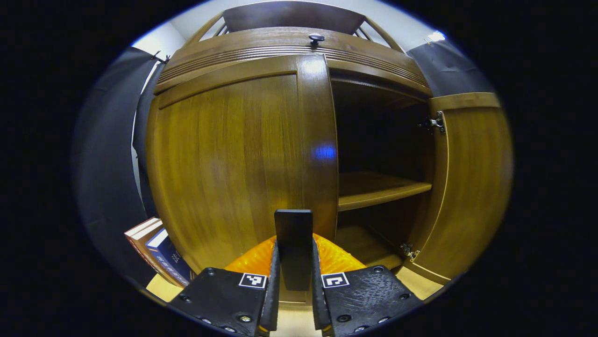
the shelf at (378, 189) depth (mm): 250
depth to the spot at (337, 267) (mm): 74
depth reading for the spot at (240, 138) (mm): 142
the spot at (304, 59) distance to camera (mm): 123
